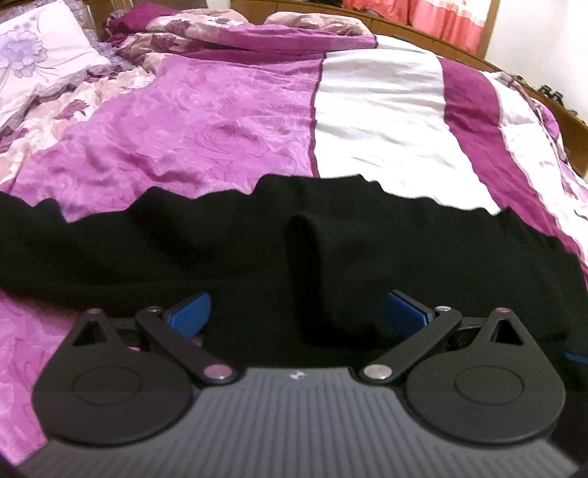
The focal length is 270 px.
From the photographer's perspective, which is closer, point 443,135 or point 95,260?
point 95,260

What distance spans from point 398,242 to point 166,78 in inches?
19.32

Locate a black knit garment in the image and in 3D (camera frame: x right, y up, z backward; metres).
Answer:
(228,242), at (-0.051, -0.012, -0.195)

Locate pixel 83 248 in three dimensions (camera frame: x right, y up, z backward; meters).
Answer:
(-0.166, -0.017, -0.163)

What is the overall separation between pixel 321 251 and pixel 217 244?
2.90 inches

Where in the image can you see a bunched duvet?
[239, 33]

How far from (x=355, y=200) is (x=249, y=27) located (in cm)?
65.9

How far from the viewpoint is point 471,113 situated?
1.701 ft

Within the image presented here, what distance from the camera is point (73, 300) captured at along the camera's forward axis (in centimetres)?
12.6

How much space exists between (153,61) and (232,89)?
0.347 m

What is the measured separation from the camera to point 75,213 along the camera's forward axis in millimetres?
200

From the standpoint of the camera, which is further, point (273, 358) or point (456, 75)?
point (456, 75)

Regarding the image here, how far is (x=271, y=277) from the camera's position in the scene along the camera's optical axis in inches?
7.15

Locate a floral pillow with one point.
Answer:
(33, 59)

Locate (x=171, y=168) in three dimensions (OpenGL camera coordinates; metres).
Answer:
(-0.134, 0.061, -0.263)

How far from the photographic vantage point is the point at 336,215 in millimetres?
250

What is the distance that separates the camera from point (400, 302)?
0.120 meters

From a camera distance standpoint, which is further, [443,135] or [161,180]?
[443,135]

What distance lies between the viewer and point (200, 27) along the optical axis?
591 mm

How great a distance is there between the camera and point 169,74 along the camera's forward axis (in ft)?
1.457
